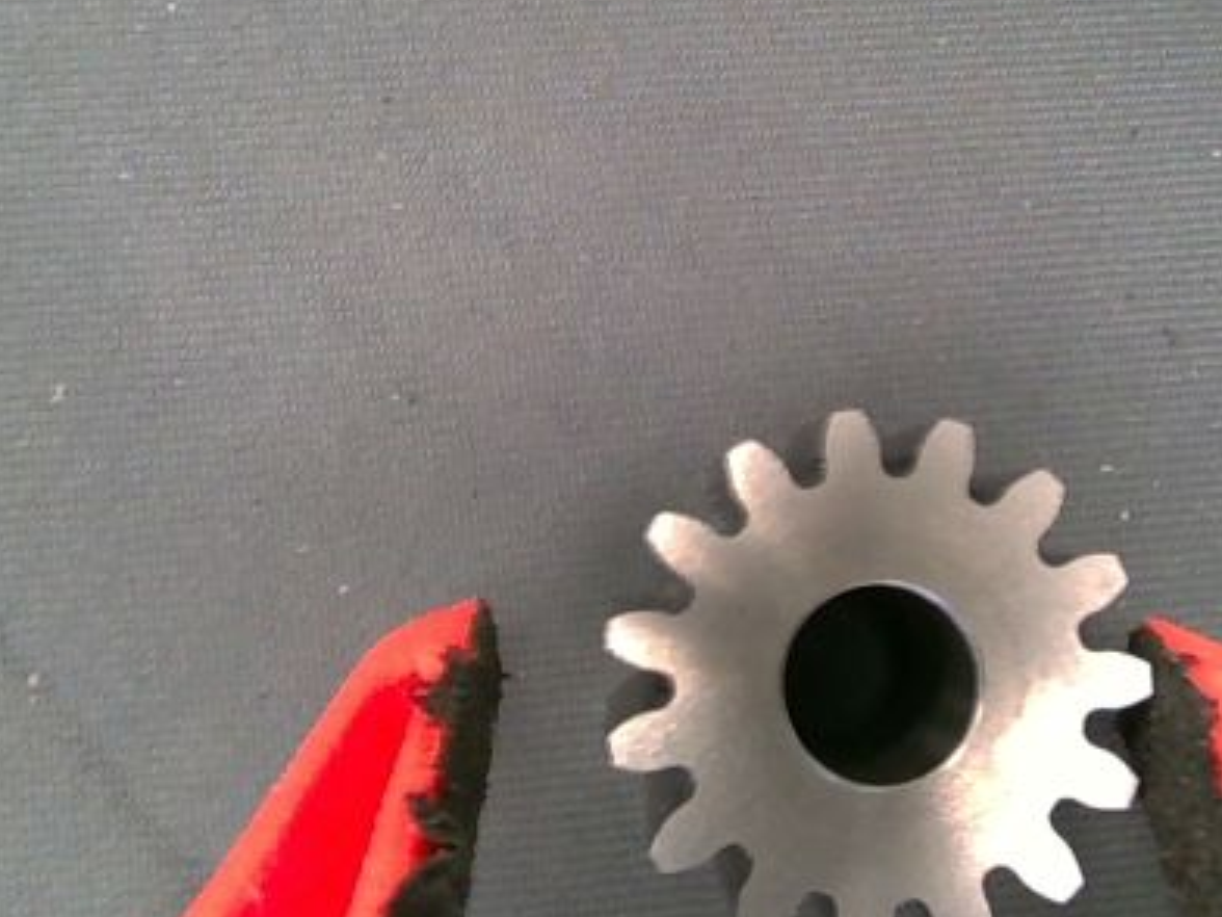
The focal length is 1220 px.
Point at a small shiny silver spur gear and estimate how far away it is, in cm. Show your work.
Pixel: (880, 687)
Edge pixels: (615, 761), (1083, 641)
Size in the image = √((1083 - 615)² + (761 - 641)²) = 483 px
Actual size ≈ 3.5 cm
Depth = focal length × actual size / size in the image = 1220 × 3.5 / 483 = 8.8 cm
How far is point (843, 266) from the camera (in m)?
0.12
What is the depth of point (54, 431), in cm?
11.2
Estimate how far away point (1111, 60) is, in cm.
12.5
